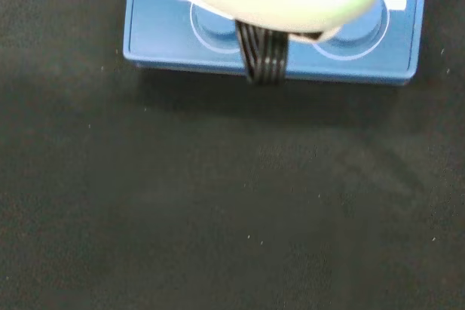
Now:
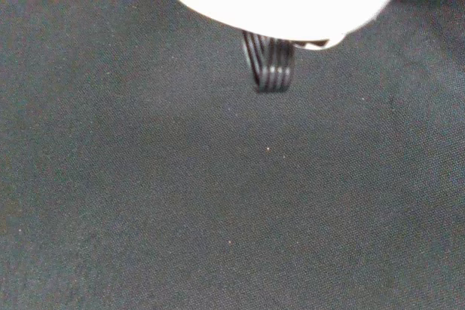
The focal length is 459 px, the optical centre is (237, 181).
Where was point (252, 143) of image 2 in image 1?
[235, 233]
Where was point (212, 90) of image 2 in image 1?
[202, 193]
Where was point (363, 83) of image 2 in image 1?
[318, 184]
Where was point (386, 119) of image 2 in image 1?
[338, 211]
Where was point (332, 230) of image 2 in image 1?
[304, 301]
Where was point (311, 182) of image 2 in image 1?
[284, 262]
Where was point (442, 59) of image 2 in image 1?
[375, 165]
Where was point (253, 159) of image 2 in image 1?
[237, 246]
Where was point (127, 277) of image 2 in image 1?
out of view
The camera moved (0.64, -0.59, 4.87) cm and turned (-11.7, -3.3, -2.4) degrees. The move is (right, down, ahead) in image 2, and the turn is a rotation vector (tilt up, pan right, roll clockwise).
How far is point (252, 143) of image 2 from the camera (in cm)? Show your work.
Same point in image 1: (235, 233)
Lens distortion: small
Corrected for the turn = (235, 233) rotated by (11.7, 3.3, 2.4) degrees = (261, 139)
Parallax in x = 261 - 252 = 9 px, too small to triangulate
Depth ≈ 19.2 cm
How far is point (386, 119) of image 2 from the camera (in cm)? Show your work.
Same point in image 1: (338, 211)
Lens distortion: small
Corrected for the turn = (338, 211) rotated by (11.7, 3.3, 2.4) degrees = (368, 121)
Parallax in x = 368 - 386 = -18 px
Pixels from centre = 368 - 237 = 131 px
Depth = (focal length * move right - pixels from centre * move ahead) / parallax = (459 * 0.64 - 131 * 4.87) / (-18) = (293.76 - 637.97) / (-18) = -344.21 / (-18) = 19.1 cm
